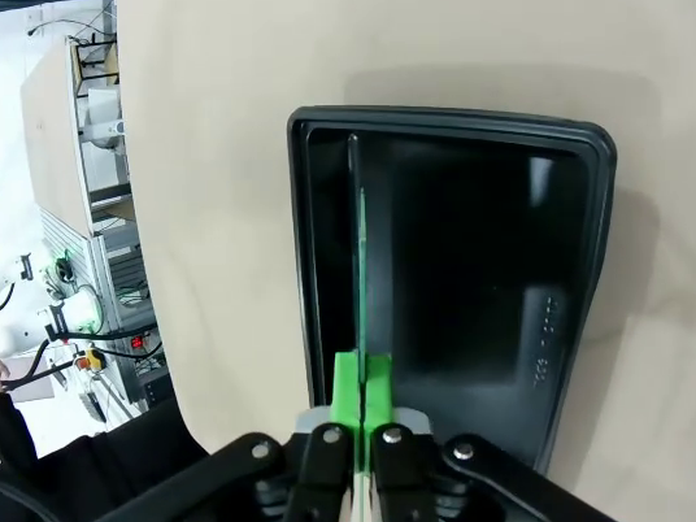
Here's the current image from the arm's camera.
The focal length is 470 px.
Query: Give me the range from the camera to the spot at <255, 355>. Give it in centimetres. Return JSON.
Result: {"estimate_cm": 34.8}
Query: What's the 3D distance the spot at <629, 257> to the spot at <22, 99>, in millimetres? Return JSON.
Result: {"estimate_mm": 2374}
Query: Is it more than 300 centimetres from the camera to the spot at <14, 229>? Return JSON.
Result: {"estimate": false}
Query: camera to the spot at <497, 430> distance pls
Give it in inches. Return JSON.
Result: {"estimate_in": 7.2}
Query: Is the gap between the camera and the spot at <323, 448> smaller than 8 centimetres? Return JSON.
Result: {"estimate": false}
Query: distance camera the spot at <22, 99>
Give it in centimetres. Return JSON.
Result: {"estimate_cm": 170.3}
